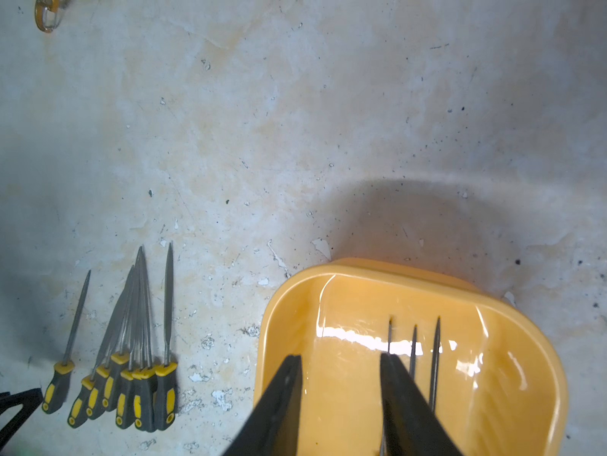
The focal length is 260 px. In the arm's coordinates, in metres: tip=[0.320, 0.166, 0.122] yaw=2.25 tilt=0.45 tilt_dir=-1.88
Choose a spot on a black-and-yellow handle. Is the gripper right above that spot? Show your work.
Black-and-yellow handle: pixel (56, 392)
Spot straight below the gripper: (370, 279)
Error right in the image ≈ -0.356 m
Error up in the image ≈ -0.152 m
Image right, in the arm's axes = (cos(yaw), sin(yaw)) = (cos(2.25), sin(2.25)) = (-0.628, 0.778)
Image up, in the arm's axes = (-sin(yaw), cos(yaw)) = (-0.778, -0.628)
Move = error right · image right + error up · image up = -0.356 · (-0.628, 0.778) + (-0.152) · (-0.778, -0.628) = (0.342, -0.182) m
Target = tip + move = (0.320, 0.166) + (0.342, -0.182) = (0.662, -0.016) m
Distance to move = √(0.342² + (-0.182)²) = 0.387 m
Lined up (within 0.02 m)? 0.387 ≥ 0.02, so no
